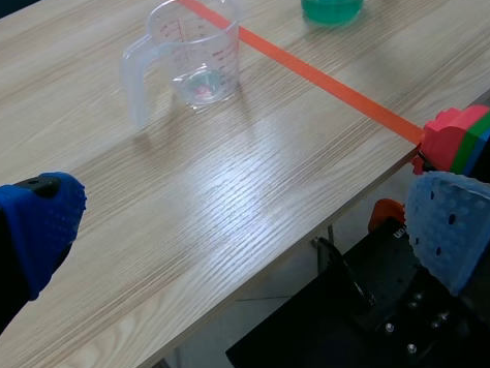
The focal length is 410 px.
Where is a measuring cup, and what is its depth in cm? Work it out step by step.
Position in the image: (194, 50)
Endpoints: (122, 75), (237, 34)
Span in pixels = √((237 - 122)² + (75 - 34)²) = 122 px
Physical span ≈ 11.6 cm
Depth = focal length · physical span / span in pixels = 410 · 11.6 / 122 = 39.0 cm
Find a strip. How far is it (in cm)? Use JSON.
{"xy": [376, 112], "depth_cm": 39.0}
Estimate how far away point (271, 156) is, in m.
0.37
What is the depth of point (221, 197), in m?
0.35
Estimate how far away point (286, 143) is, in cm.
38.2
